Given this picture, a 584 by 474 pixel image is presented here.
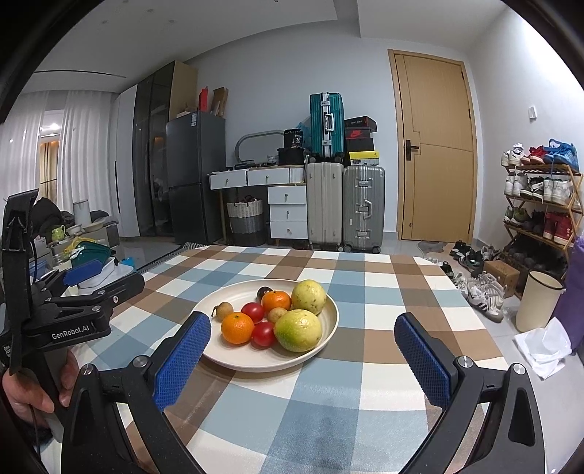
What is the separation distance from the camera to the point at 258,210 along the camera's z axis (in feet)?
6.74

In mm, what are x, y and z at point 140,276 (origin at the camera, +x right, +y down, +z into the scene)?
(-145, 21, 161)

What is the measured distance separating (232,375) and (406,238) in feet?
7.70

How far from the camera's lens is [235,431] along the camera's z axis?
140 mm

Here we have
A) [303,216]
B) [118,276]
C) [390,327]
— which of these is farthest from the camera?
[303,216]

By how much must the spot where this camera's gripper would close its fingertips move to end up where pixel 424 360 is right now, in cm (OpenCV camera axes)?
(4.8, 0.7, -5.6)

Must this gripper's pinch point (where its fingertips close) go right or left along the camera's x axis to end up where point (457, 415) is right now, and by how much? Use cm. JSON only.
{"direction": "right", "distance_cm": 4.2}

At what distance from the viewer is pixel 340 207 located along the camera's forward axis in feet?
5.92

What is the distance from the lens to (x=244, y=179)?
6.188 feet

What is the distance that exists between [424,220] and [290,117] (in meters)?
1.79

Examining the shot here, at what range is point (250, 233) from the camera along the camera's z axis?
6.751 feet

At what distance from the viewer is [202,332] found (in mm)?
96

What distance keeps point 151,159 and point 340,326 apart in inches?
114.66

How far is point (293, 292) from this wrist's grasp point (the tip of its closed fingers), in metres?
0.17

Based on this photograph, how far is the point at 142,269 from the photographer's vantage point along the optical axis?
5.302 feet

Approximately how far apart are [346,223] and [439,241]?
3.843 ft

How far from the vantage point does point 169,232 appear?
243.4cm

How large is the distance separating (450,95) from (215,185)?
2665 mm

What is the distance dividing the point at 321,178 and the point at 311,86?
1159 millimetres

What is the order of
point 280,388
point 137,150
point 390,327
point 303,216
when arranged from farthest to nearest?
point 137,150
point 303,216
point 390,327
point 280,388

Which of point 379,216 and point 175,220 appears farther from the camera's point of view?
point 175,220

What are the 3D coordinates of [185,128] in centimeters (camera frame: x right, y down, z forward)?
(-120.2, -127.8, 180.4)

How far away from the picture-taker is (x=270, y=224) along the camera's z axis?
6.769 ft

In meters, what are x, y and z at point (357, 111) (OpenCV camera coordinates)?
(0.553, -1.436, 1.898)

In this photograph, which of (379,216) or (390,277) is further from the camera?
(379,216)

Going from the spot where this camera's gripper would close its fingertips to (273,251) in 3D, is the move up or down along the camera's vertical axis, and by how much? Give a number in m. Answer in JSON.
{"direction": "up", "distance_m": 0.039}
